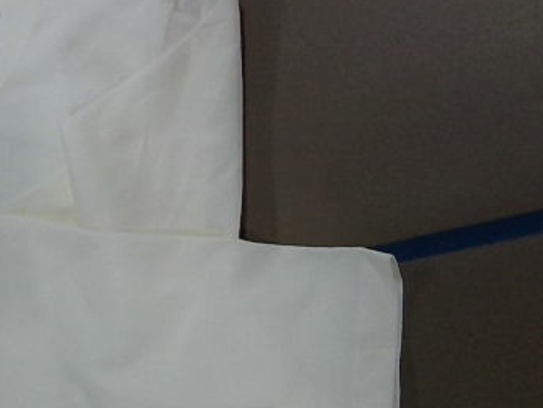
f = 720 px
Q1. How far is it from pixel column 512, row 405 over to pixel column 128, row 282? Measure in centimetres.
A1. 19.0 cm

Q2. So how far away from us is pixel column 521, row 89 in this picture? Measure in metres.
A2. 0.338 m

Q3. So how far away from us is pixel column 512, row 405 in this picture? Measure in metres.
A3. 0.324 m

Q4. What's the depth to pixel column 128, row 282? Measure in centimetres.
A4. 37.7 cm

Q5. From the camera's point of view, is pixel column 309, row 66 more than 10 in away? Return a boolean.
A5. true

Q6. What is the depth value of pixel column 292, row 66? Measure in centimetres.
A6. 37.3 cm

